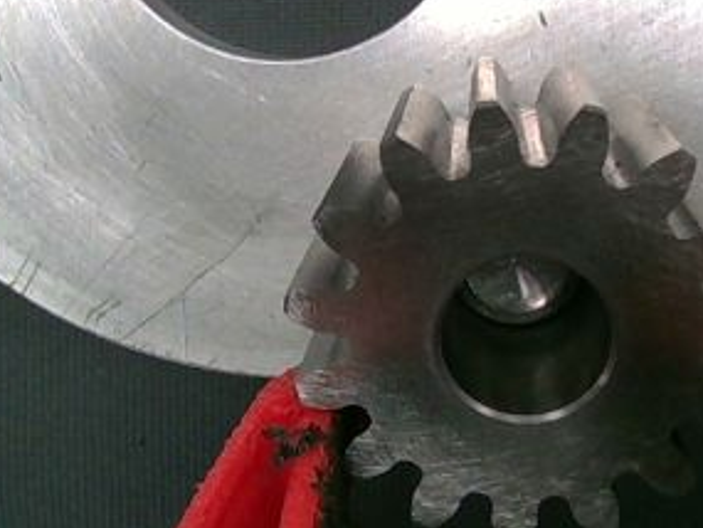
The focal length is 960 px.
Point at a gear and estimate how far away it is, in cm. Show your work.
Location: (516, 289)
Edges: (355, 144), (692, 481)
Size in pixels = √((692 - 355)² + (481 - 144)²) = 477 px
Physical size ≈ 4.2 cm
Distance = focal length · physical size / size in pixels = 960 · 4.2 / 477 = 8.5 cm
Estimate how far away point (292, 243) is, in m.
0.132
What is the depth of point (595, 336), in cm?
8.4
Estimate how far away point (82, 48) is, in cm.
12.9
